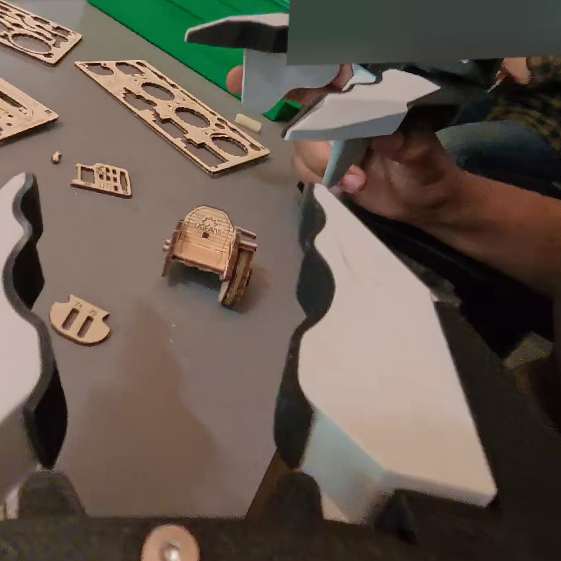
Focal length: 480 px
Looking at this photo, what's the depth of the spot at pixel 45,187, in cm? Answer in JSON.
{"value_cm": 24.9}
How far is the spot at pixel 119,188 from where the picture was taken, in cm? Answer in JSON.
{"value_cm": 28.1}
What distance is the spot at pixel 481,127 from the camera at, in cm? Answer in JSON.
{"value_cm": 175.1}
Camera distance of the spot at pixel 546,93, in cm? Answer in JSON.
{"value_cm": 183.5}
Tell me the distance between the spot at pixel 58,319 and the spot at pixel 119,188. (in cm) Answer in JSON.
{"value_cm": 11.3}
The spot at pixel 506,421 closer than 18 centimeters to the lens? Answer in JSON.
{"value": true}
